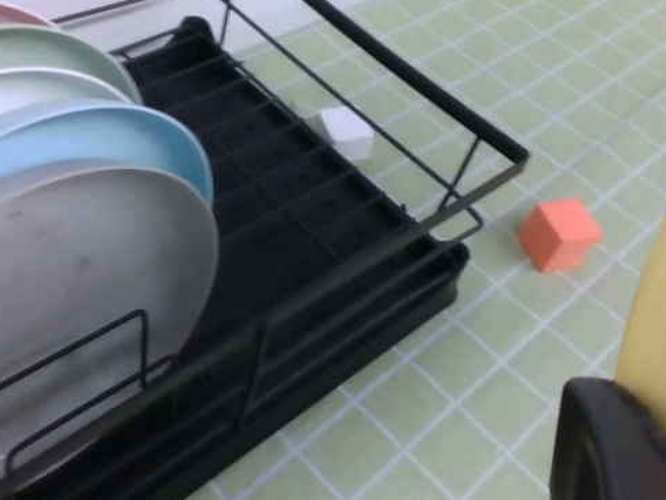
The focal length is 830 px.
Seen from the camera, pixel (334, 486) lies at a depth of 0.49 metres.
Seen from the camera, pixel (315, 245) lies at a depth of 0.59 metres.
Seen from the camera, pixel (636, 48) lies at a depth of 0.92 metres.
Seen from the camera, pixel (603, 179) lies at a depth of 0.74 metres.
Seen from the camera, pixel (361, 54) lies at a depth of 0.81 metres.
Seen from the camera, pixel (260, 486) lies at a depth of 0.48 metres.
